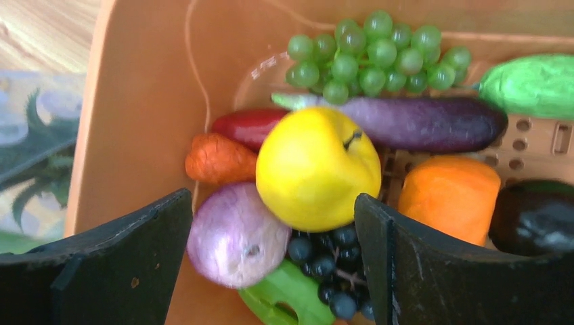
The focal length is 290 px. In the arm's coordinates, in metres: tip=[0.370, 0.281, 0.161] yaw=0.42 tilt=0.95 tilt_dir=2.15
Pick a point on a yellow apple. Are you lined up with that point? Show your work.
Yellow apple: at (319, 166)
Where the gripper would land, going straight down: (280, 194)
Gap right in the picture: about 0.023 m
Gap up in the picture: about 0.015 m
Picture right, in the arm's axes = (cos(yaw), sin(yaw)) = (cos(0.42), sin(0.42)) = (0.913, 0.408)
Picture up, in the arm's axes = (-sin(yaw), cos(yaw)) = (-0.408, 0.913)
Move = gap right * picture right + gap up * picture up = 0.023 * (0.913, 0.408) + 0.015 * (-0.408, 0.913) = (0.015, 0.023) m
New position = tip + move = (0.370, 0.281) + (0.015, 0.023) = (0.385, 0.304) m
Distance to move = sqrt(0.015^2 + 0.023^2) = 0.027 m
Lined up (within 0.02 m)? 0.027 >= 0.02, so no
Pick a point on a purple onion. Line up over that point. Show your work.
Purple onion: at (237, 233)
Where the gripper would land, going straight down: (280, 194)
Gap right in the picture: about -0.031 m
Gap up in the picture: about -0.026 m
Picture right, in the arm's axes = (cos(yaw), sin(yaw)) = (cos(0.42), sin(0.42)) = (0.913, 0.408)
Picture up, in the arm's axes = (-sin(yaw), cos(yaw)) = (-0.408, 0.913)
Move = gap right * picture right + gap up * picture up = -0.031 * (0.913, 0.408) + (-0.026) * (-0.408, 0.913) = (-0.018, -0.036) m
New position = tip + move = (0.370, 0.281) + (-0.018, -0.036) = (0.352, 0.245) m
Distance to move = sqrt((-0.018)^2 + (-0.036)^2) = 0.040 m
Lined up before the move (within 0.02 m)? 0.040 >= 0.02, so no
